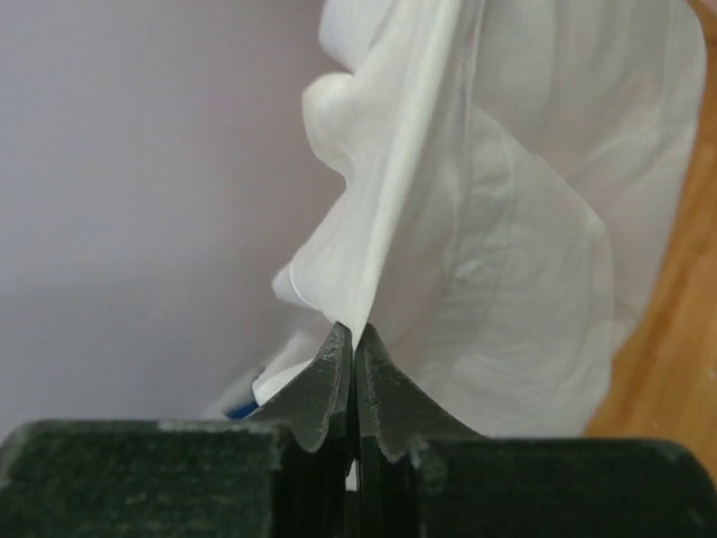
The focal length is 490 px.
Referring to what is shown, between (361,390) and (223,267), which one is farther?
(223,267)

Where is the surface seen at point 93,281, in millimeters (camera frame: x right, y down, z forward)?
(-308, 15, 559)

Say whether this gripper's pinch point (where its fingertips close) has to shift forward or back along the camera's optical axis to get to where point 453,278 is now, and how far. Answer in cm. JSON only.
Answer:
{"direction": "forward", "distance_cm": 6.1}

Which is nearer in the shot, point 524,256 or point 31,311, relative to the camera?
point 524,256

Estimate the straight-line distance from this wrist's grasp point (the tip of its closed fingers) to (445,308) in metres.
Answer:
0.08

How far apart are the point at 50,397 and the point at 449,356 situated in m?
0.54

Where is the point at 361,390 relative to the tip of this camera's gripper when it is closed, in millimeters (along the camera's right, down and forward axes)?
(2, 4, -56)

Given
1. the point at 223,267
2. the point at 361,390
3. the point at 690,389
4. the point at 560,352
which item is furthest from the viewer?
the point at 223,267

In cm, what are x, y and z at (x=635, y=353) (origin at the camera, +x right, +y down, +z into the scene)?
(28.7, 8.8, 49.8)

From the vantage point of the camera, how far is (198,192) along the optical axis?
2.008 ft

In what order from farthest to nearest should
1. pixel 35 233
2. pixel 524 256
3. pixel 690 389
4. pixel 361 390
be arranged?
pixel 35 233 → pixel 690 389 → pixel 524 256 → pixel 361 390

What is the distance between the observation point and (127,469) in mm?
32

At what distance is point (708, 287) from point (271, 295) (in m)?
0.55

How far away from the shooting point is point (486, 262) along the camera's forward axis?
215 millimetres

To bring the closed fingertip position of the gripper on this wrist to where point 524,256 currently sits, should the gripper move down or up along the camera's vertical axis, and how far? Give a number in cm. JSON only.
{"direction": "up", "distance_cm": 2.5}

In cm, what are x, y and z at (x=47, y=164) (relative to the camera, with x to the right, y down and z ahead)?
(-32.3, -10.9, 49.9)

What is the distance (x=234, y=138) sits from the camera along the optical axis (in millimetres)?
622

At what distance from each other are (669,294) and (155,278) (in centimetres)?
58.9

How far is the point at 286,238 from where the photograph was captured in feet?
2.36

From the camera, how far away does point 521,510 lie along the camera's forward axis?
3.1 cm

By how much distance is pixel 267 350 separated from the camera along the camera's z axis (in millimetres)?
758

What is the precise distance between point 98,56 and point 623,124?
500mm

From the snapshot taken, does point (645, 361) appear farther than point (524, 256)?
Yes

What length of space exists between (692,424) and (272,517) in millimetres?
545

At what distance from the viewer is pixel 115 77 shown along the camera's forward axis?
0.52 metres

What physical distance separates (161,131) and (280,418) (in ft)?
1.84

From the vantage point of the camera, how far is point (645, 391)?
18.93 inches
